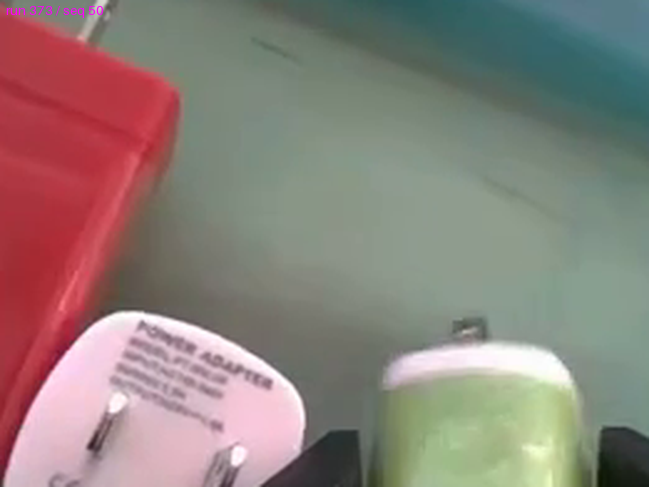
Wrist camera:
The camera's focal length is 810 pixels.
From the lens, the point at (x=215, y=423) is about 0.097 m away.
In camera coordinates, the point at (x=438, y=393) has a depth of 0.097 m.
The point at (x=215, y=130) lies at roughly 0.142 m from the camera.
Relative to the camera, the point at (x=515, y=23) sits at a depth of 0.151 m.
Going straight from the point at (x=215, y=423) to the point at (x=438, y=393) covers 0.027 m.
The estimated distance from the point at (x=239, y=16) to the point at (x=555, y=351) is 0.082 m.
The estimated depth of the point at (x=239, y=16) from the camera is 0.148 m.
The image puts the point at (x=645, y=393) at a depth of 0.146 m.
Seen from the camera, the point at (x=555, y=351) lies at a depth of 0.144 m.
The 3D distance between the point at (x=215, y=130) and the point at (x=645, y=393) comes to 0.092 m.
